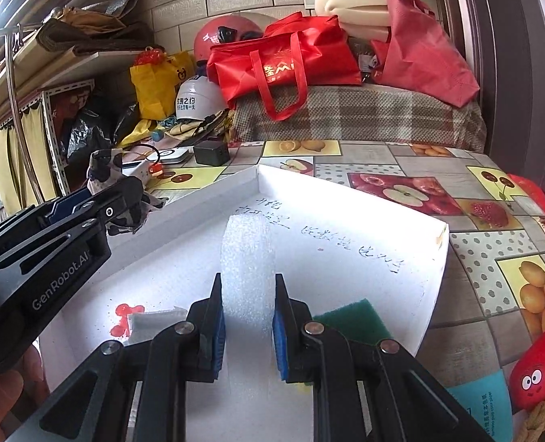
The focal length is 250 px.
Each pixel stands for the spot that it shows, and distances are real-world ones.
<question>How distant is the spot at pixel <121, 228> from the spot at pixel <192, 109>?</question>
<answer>About 71 cm, straight-line.</answer>
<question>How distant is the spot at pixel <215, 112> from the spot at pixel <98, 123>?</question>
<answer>About 47 cm, straight-line.</answer>
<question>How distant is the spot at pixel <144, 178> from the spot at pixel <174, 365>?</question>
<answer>About 41 cm, straight-line.</answer>
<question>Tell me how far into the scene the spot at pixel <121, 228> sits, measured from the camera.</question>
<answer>14 cm.</answer>
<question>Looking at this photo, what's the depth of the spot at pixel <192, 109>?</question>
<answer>72 cm or so.</answer>
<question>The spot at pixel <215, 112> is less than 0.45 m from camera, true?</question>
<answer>No.</answer>
